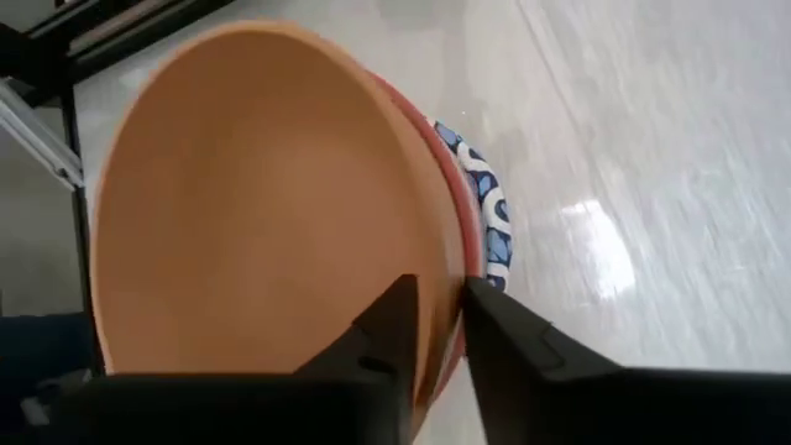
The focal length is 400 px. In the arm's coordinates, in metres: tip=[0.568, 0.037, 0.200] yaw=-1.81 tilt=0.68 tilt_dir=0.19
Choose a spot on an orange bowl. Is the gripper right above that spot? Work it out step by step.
Orange bowl: at (247, 197)
Spot straight below the gripper: (436, 293)
Gap right in the picture ≈ -0.085 m
Gap up in the picture ≈ 0.043 m
Picture right, in the arm's axes = (cos(yaw), sin(yaw)) = (cos(-1.81), sin(-1.81)) = (-0.237, -0.972)
Picture up, in the arm's axes = (-sin(yaw), cos(yaw)) = (0.972, -0.237)
Move = gap right × picture right + gap up × picture up = -0.085 × (-0.237, -0.972) + 0.043 × (0.972, -0.237) = (0.062, 0.072) m
New position = tip + move = (0.568, 0.037) + (0.062, 0.072) = (0.630, 0.109) m
Length of the move = √(0.062² + 0.072²) = 0.095 m
Lined up (within 0.02 m)? 0.095 ≥ 0.02, so no
